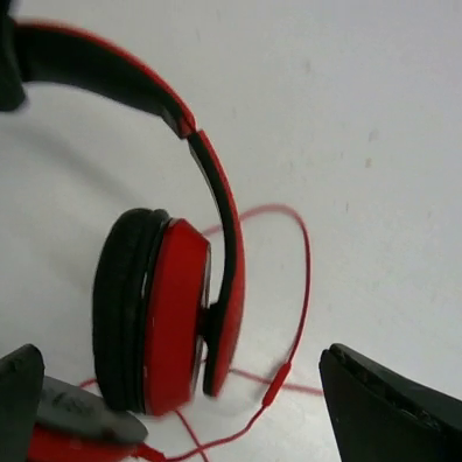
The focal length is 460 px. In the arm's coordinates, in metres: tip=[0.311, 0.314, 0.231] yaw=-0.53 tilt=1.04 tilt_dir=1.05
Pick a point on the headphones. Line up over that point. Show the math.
Headphones: pixel (154, 320)
Spot straight below the gripper: (183, 358)
Gap right in the picture ≈ -0.011 m
Gap up in the picture ≈ 0.015 m
Picture right, in the arm's axes = (cos(yaw), sin(yaw)) = (cos(-0.53), sin(-0.53)) = (0.863, -0.506)
Picture up, in the arm's axes = (-sin(yaw), cos(yaw)) = (0.506, 0.863)
Move = gap right × picture right + gap up × picture up = -0.011 × (0.863, -0.506) + 0.015 × (0.506, 0.863) = (-0.002, 0.019) m
Goal = tip + move = (0.311, 0.314) + (-0.002, 0.019) = (0.309, 0.333) m
Distance to move = √((-0.002)² + 0.019²) = 0.019 m
Lined up to begin with (within 0.02 m)? 0.019 < 0.02, so yes
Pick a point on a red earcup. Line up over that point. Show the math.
Red earcup: pixel (177, 302)
Spot straight below the gripper: (183, 358)
Gap right in the picture ≈ -0.002 m
Gap up in the picture ≈ 0.022 m
Picture right, in the arm's axes = (cos(yaw), sin(yaw)) = (cos(-0.53), sin(-0.53)) = (0.863, -0.506)
Picture up, in the arm's axes = (-sin(yaw), cos(yaw)) = (0.506, 0.863)
Move = gap right × picture right + gap up × picture up = -0.002 × (0.863, -0.506) + 0.022 × (0.506, 0.863) = (0.009, 0.020) m
Goal = tip + move = (0.311, 0.314) + (0.009, 0.020) = (0.320, 0.334) m
Distance to move = √(0.009² + 0.020²) = 0.022 m
Lined up to begin with (within 0.02 m)? 0.022 ≥ 0.02, so no
